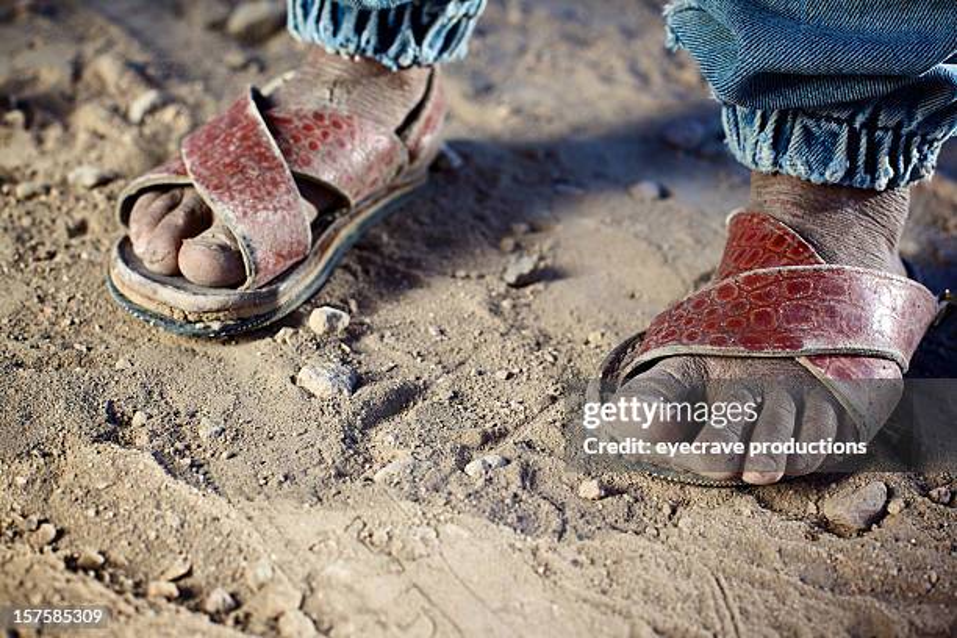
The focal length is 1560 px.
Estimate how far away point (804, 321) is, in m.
0.54
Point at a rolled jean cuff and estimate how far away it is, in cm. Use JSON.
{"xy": [829, 149], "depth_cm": 55.3}
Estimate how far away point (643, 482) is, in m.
0.54
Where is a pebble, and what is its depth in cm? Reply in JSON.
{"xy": [856, 507], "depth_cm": 53.2}
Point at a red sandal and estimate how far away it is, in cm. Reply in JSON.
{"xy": [782, 321], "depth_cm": 54.2}
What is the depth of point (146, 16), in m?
0.82
